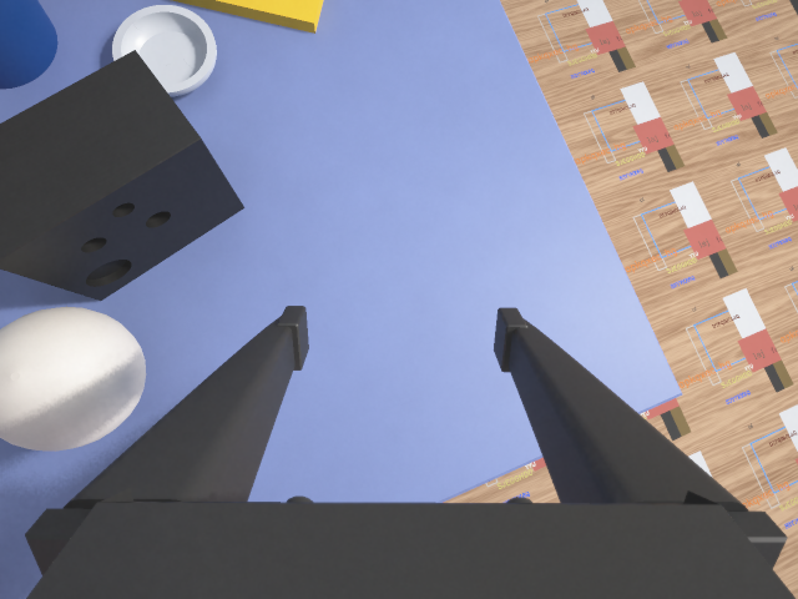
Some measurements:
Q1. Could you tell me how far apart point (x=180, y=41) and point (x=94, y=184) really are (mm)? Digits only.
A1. 150

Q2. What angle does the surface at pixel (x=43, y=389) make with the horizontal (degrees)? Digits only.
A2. 22

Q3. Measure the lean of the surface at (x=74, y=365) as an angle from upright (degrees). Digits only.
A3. 54

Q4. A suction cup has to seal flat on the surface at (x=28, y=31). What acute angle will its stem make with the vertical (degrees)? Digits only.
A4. 82

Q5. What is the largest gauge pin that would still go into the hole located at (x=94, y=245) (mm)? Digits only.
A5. 11

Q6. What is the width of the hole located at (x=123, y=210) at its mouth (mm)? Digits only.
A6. 10

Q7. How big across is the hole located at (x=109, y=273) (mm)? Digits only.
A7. 23

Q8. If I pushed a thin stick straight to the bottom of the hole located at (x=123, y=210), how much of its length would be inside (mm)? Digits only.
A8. 5

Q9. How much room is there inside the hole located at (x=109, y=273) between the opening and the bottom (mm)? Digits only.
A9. 5

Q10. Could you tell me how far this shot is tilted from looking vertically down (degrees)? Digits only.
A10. 11

